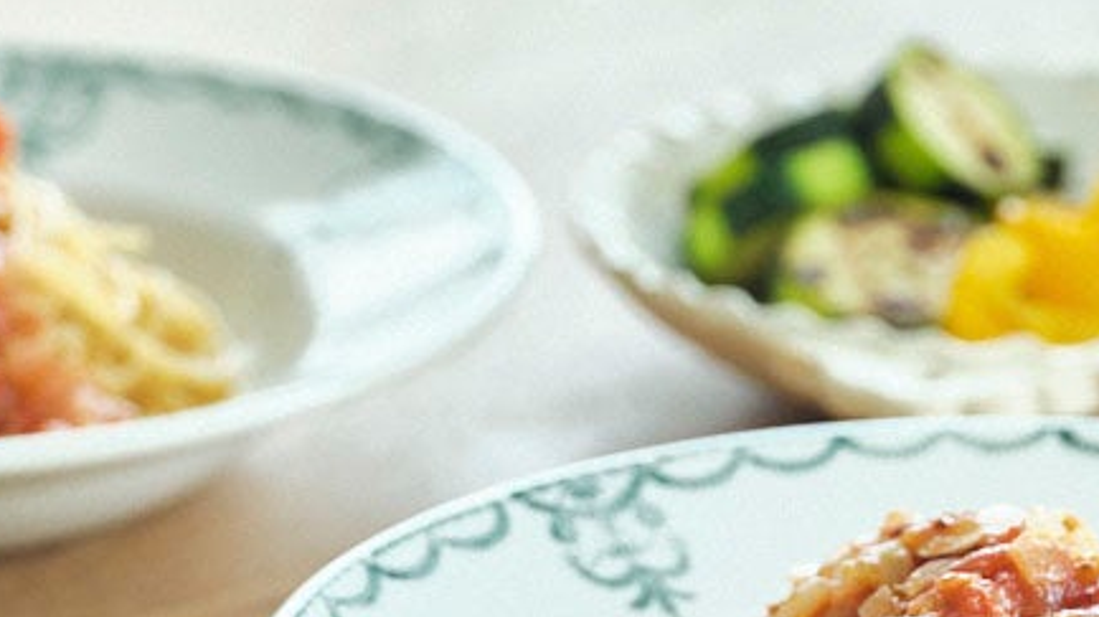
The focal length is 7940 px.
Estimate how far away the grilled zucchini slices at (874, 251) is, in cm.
138.3
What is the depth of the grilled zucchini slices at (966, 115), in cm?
141.1
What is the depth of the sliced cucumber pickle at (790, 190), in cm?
139.2
